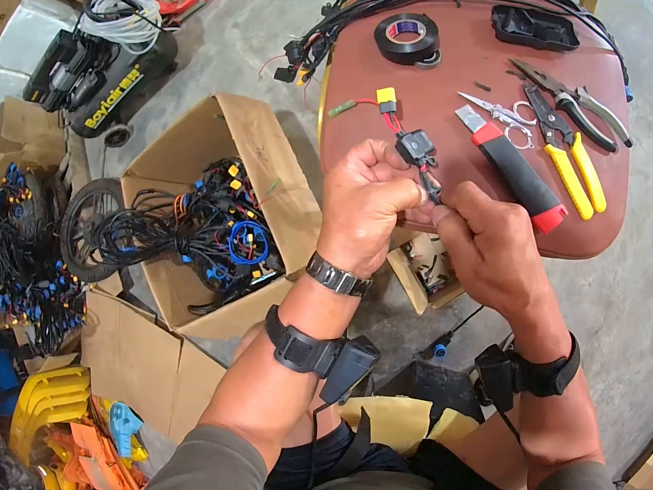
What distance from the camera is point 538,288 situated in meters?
0.210

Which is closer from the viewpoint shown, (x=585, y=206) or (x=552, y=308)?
(x=552, y=308)

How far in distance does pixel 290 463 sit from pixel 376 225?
35.5 centimetres

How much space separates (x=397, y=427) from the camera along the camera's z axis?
480 mm

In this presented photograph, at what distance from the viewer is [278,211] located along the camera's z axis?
53.9 centimetres

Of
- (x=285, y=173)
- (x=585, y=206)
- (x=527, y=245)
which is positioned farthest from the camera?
(x=285, y=173)

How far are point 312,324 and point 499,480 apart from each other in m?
0.356

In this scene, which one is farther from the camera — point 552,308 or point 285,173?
point 285,173

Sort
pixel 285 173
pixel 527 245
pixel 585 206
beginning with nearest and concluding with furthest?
pixel 527 245 < pixel 585 206 < pixel 285 173

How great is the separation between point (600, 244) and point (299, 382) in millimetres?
361

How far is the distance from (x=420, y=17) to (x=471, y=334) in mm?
722

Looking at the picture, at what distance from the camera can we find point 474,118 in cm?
27.2

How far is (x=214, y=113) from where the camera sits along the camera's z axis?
24.00 inches

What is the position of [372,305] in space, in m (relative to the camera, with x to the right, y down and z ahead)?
(0.117, 0.154, 0.779)

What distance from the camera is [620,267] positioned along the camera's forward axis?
57.6 centimetres

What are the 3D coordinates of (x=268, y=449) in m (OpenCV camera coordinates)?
(-0.064, 0.206, 0.267)

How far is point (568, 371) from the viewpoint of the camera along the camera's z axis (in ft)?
0.646

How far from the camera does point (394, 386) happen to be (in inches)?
48.28

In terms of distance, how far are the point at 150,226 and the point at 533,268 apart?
0.691 meters

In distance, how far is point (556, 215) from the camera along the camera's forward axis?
0.249 metres

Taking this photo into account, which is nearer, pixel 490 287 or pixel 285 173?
pixel 490 287

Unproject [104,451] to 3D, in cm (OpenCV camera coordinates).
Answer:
(-103.3, 87.7, 90.1)

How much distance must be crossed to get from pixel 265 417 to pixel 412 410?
35.3 centimetres
